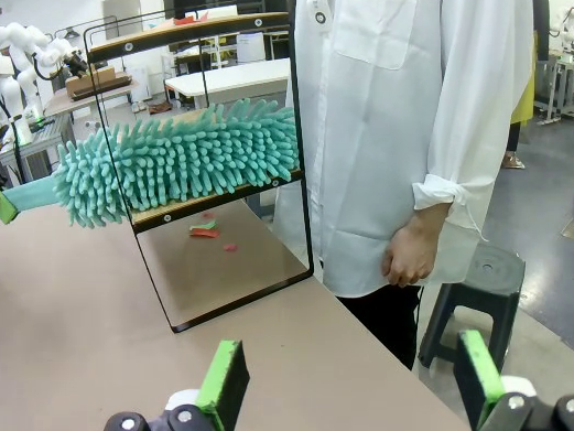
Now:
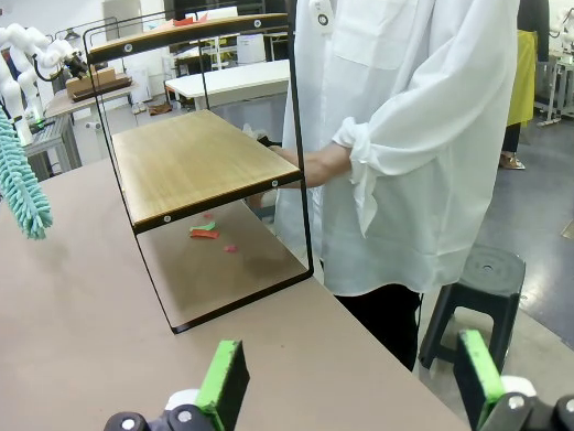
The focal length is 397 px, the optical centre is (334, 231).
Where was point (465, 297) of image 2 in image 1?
[465, 296]
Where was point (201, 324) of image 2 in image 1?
[201, 323]
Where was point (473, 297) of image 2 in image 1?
[472, 296]
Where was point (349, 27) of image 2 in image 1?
[349, 25]
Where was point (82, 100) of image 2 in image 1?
[81, 99]
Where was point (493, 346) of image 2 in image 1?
[492, 345]
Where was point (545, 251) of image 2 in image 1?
[545, 251]
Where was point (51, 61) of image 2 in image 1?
[50, 60]
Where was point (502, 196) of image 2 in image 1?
[502, 195]
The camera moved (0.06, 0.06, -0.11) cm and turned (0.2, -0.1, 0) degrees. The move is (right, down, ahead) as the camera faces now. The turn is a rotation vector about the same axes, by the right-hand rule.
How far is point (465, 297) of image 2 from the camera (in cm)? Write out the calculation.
Same point in image 1: (465, 296)
Lens distortion: too large to triangulate
Depth by eye ≈ 122.0 cm
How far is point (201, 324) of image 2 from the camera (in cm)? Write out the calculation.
Same point in image 1: (201, 323)
Lens distortion: too large to triangulate
Depth by eye ≈ 48.2 cm
